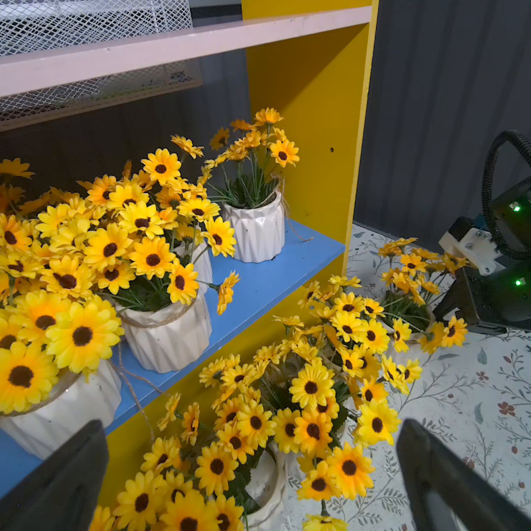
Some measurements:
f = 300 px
- Identify whether the end pot at (x=406, y=303) is left or right of the gripper in the image.
- right
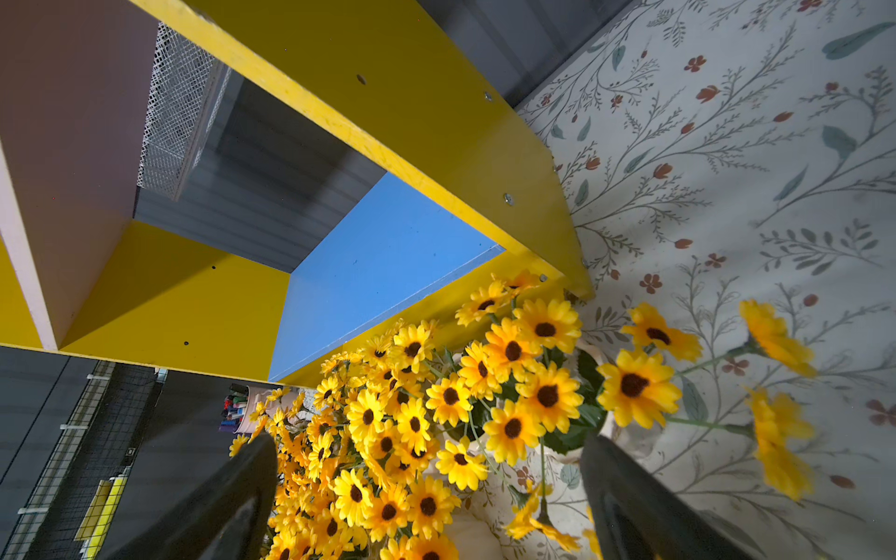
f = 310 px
- Identify whether the blue board at (x=388, y=271) is left or right of the gripper in the image.
- left
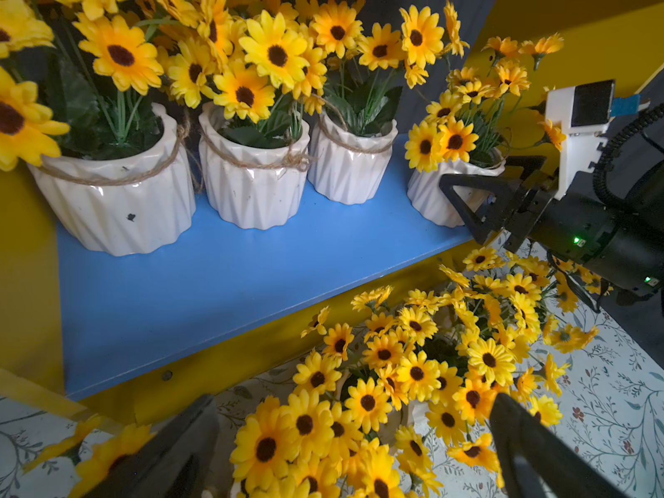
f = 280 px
- Identify whether the end pot at (x=430, y=198) is left or right of the gripper in the image.
- right
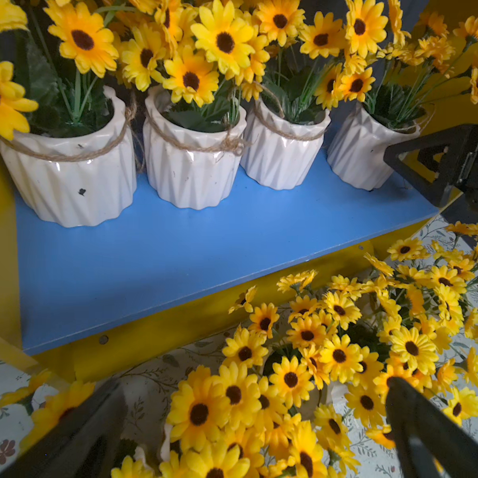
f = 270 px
- Identify whether the flowers at (x=224, y=39) is left or right of the gripper in the image.
- left
